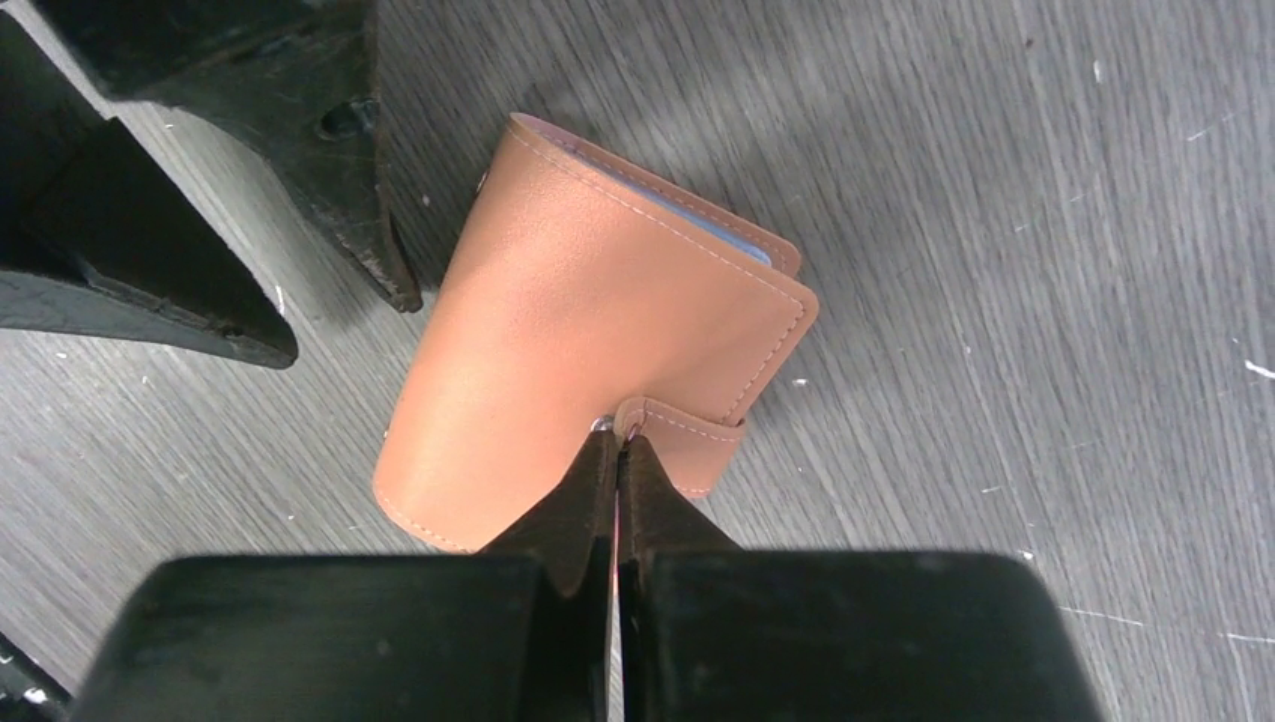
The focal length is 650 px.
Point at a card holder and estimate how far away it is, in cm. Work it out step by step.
Position in the image: (626, 312)
Edge pixels: (435, 310), (740, 441)
Apparent span = √((740 - 435)² + (441 - 310)²) = 332 px
True span ≈ 7.8 cm
Depth = focal length · true span / apparent span = 650 · 7.8 / 332 = 15.3 cm
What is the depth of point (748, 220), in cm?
15.0
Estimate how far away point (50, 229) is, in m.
0.087
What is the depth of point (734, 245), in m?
0.138
